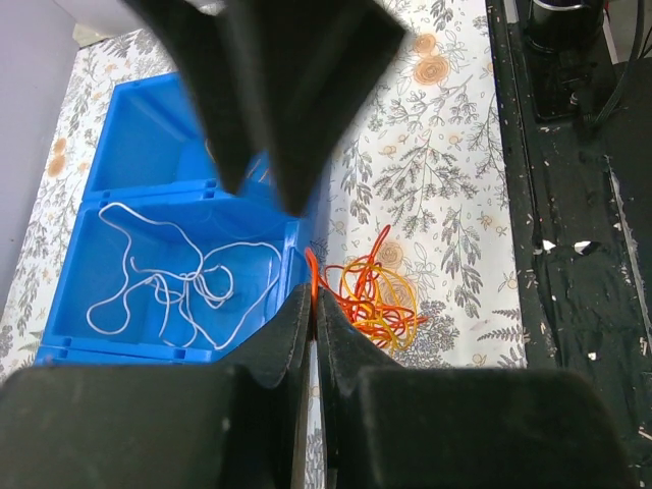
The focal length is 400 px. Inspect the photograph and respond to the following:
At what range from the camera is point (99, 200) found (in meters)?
0.419

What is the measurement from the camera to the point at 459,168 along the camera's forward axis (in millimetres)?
402

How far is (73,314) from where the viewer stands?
1.325 feet

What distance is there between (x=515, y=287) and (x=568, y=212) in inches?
3.32

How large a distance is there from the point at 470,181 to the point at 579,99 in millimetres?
126

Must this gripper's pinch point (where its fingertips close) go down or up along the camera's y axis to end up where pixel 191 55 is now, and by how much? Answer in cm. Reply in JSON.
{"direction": "up", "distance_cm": 11.4}

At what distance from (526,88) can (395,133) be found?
0.137 metres

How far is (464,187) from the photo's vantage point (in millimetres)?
395

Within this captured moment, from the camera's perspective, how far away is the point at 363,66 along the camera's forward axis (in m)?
0.149

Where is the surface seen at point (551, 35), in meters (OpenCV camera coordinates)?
(0.230, -0.209, 0.388)

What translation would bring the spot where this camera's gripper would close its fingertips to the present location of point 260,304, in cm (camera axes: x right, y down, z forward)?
(-6.1, 4.3, 28.5)

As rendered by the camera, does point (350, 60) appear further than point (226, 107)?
No

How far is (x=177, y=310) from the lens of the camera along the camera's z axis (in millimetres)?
469

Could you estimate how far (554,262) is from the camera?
0.349m

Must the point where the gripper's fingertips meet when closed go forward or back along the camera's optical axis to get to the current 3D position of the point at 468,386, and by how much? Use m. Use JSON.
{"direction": "back", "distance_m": 0.117}

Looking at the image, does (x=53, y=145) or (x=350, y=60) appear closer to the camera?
(x=350, y=60)

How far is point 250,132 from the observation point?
0.222m

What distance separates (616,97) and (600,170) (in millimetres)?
74

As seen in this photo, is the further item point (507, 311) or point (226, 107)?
point (507, 311)

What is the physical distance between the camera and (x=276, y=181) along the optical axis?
152 millimetres

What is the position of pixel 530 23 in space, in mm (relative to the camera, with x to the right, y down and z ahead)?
(216, -228, 402)

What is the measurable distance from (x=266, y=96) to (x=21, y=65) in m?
0.761

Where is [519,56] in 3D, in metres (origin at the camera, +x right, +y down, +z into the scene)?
(0.212, -0.202, 0.416)

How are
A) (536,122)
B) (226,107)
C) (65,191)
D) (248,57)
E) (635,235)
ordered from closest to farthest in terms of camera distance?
(248,57), (226,107), (635,235), (536,122), (65,191)

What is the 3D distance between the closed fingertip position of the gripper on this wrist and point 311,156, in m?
0.053

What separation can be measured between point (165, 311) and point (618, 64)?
1.762 feet

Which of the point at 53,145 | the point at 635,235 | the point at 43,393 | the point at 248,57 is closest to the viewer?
the point at 43,393
